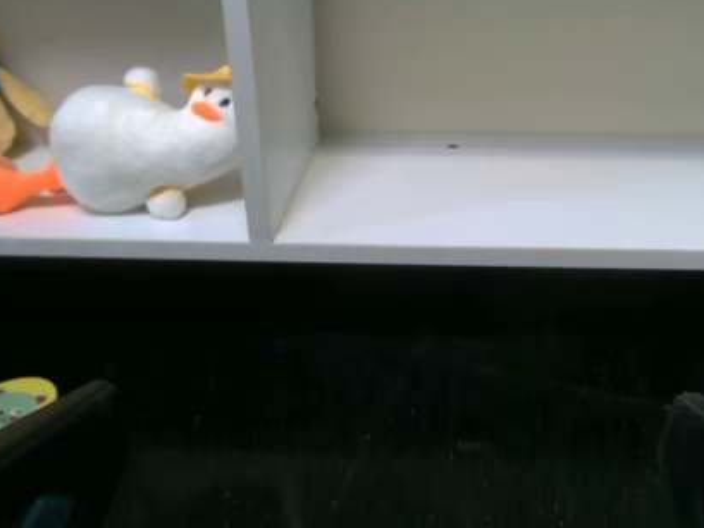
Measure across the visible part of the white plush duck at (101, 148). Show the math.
Physical size ~ 7.3 cm
Edge pixels: (101, 87), (103, 212)
Size in pixels = sqrt((103 - 101)**2 + (212 - 87)**2) = 125 px
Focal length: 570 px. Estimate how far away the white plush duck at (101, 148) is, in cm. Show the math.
Depth = focal length * physical size / size in pixels = 570 * 7.3 / 125 = 33.3 cm
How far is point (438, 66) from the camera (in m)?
0.446
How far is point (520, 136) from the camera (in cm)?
47.1
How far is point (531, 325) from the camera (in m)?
0.391
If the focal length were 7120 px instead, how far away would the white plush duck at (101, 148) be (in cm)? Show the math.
Depth = focal length * physical size / size in pixels = 7120 * 7.3 / 125 = 415.8 cm
